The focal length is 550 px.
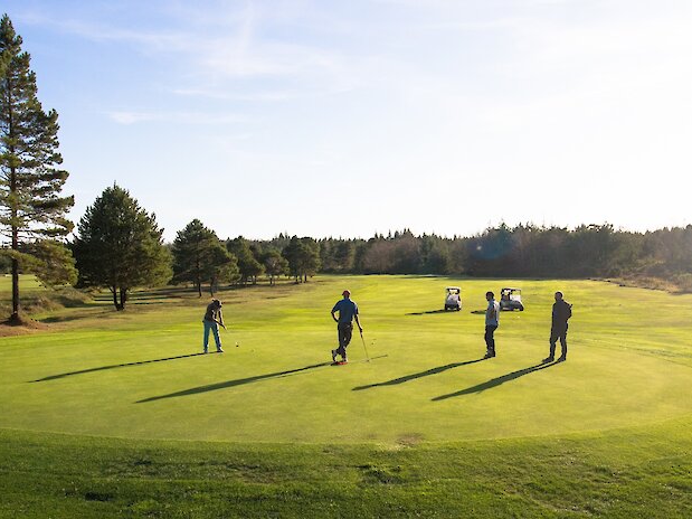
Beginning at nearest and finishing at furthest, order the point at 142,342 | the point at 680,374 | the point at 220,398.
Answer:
the point at 220,398
the point at 680,374
the point at 142,342

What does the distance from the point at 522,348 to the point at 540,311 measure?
2809 cm

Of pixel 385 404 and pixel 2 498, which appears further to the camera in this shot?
pixel 385 404

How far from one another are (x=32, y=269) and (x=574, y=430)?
40.1 meters

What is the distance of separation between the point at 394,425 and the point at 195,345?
507 inches

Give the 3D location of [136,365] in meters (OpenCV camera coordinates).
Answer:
(-6.30, 3.18, 16.44)

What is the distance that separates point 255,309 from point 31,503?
1612 inches

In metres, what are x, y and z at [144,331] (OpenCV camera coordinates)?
(-10.75, 3.86, 29.18)

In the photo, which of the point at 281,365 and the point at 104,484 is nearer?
the point at 104,484

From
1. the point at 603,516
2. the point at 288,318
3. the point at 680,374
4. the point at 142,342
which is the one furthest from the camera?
the point at 288,318

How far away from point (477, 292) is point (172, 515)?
6336 cm

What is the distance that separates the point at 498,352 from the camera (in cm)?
1838

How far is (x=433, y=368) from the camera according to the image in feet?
50.4

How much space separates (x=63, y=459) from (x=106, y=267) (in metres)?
48.9

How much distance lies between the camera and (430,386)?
42.9 ft

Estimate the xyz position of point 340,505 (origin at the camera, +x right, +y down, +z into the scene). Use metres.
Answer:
(-0.08, 3.29, 7.35)

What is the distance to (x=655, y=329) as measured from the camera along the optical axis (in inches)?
1237

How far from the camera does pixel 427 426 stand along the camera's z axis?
32.7ft

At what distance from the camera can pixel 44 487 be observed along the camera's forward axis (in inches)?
316

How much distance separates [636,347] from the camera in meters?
20.9

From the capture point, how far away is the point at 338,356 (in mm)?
17217

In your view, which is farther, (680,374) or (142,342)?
(142,342)

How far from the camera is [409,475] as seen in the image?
805 cm
